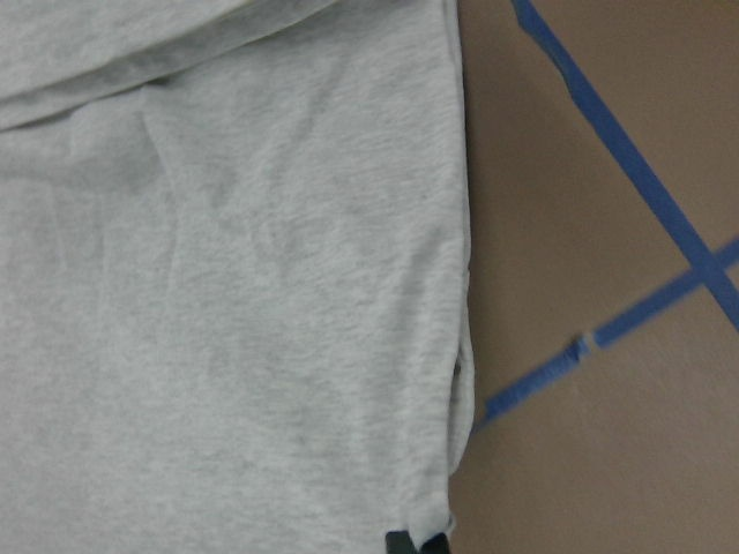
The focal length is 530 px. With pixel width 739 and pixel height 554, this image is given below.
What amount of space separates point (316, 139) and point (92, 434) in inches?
7.77

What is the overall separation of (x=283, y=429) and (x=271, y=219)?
98 mm

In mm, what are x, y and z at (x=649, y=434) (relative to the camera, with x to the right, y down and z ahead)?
(121, 69, 231)

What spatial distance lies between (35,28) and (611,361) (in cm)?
31.2

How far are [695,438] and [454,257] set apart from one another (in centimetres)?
12.9

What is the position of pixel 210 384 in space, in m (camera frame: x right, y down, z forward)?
(-0.079, 0.054, 0.264)

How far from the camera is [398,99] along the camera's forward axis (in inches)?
9.74

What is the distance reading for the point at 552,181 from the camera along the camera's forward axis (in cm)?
23.5

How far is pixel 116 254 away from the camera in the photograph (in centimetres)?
27.6

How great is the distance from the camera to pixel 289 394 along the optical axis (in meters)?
0.244

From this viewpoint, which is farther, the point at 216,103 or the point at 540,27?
the point at 216,103

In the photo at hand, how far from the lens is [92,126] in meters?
0.262

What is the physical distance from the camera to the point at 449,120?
0.790 ft

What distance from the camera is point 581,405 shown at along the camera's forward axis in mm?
235

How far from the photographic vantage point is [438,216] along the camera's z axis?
23.3 cm

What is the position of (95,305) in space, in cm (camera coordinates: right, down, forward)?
(-14.4, 1.6, 27.9)

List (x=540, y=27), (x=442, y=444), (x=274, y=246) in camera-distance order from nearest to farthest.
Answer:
(x=442, y=444) < (x=540, y=27) < (x=274, y=246)

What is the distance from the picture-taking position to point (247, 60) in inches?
10.03

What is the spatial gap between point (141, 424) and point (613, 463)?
0.229 metres

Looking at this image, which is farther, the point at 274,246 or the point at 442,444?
the point at 274,246

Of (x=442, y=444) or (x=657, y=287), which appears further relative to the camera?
(x=657, y=287)

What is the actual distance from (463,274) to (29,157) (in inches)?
8.87

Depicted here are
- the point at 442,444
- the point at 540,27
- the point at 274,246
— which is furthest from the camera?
the point at 274,246
